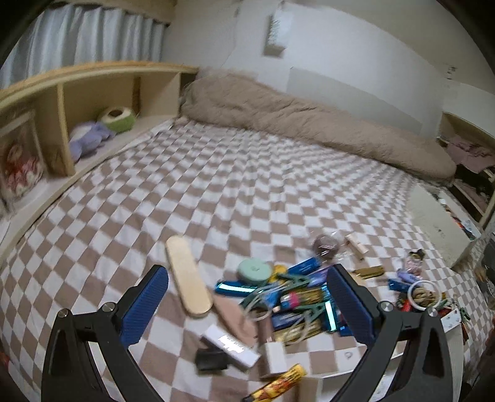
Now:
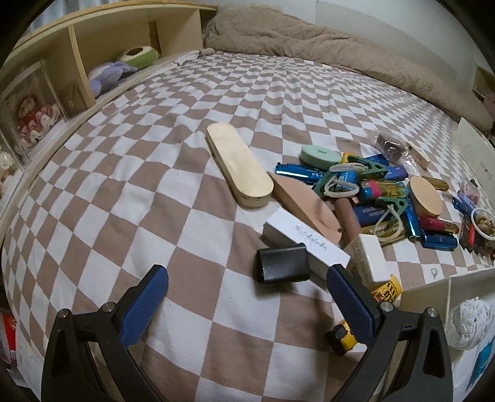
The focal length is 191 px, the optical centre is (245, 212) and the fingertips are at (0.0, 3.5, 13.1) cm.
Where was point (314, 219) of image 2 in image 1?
[238, 329]
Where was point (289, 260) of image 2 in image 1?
[214, 359]
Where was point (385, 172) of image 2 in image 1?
[308, 283]
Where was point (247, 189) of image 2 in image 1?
[193, 307]
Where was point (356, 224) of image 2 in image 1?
[270, 331]
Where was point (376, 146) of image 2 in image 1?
[313, 247]
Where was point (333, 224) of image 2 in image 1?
[251, 332]
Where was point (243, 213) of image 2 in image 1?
[189, 322]
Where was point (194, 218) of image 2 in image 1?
[157, 323]
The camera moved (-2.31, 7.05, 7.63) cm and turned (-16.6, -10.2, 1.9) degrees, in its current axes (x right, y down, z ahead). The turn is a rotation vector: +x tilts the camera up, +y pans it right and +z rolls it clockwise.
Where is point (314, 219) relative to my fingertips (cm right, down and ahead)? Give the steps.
Match in image 1: (238, 329)
Lens distortion: too large to triangulate
Depth ~ 14.4 cm
Right of the camera ~ 5.5 cm
Down from the camera ~ 0.6 cm
From the fingertips = (right, down, depth) - fingertips = (5.5, 0.6, 14.4) - (0.0, 3.5, 13.1) = (5.5, -2.9, 1.3) cm
Is that point where the fingertips would close? no
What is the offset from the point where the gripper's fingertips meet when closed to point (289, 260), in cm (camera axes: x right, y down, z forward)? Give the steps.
Match in image 1: (214, 359)
Lens distortion: too large to triangulate
Depth ~ 11.2 cm
Right of the camera = (x - centre x) * depth / focal length = (289 - 245) * 11.2 / 191 = 2.6 cm
Down from the camera = (y - centre y) * depth / focal length = (260 - 212) * 11.2 / 191 = 2.8 cm
From the fingertips = (right, down, depth) - fingertips = (2.6, 2.8, 11.2) - (0.0, 3.5, 13.1) = (2.6, -0.7, -1.9) cm
Is that point where the fingertips would close? maybe
